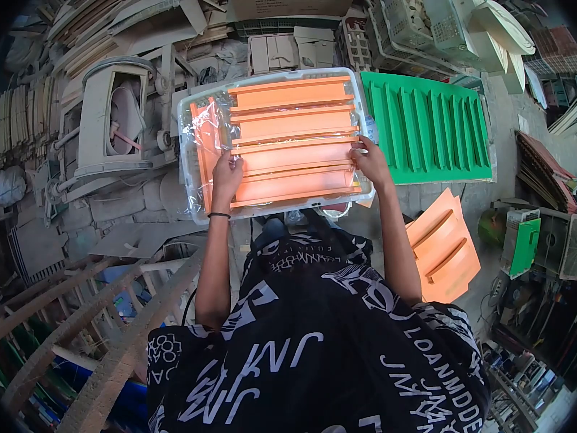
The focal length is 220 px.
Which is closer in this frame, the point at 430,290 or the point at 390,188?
the point at 390,188

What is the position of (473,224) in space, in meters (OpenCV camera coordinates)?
(1.508, 0.056, 1.350)

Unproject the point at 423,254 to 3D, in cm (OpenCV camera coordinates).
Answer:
(59.7, 16.7, 84.5)

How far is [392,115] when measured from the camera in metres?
0.61

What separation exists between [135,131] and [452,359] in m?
0.93

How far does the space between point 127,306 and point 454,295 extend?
203.4cm

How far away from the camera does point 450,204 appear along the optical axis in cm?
80.7

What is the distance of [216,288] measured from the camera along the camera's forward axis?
0.36 meters

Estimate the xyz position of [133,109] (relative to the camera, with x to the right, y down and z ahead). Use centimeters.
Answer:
(-53.8, -37.4, 56.3)

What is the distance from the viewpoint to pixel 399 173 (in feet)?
2.16

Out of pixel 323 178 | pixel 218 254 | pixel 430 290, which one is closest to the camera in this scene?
pixel 218 254

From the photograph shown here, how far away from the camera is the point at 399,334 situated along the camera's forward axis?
0.20m

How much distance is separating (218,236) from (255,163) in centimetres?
21.2

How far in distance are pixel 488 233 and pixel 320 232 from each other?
1.63 meters

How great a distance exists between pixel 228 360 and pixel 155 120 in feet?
4.88

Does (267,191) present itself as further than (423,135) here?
No

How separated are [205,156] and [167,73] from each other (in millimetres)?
562

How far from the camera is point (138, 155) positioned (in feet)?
1.94

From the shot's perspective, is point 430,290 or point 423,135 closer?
point 423,135

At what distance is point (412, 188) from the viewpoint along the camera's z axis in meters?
1.28

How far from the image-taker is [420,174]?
65.8 centimetres

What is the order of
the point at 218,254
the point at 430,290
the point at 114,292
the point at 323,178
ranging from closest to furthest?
the point at 218,254
the point at 323,178
the point at 114,292
the point at 430,290

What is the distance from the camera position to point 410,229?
0.83 metres
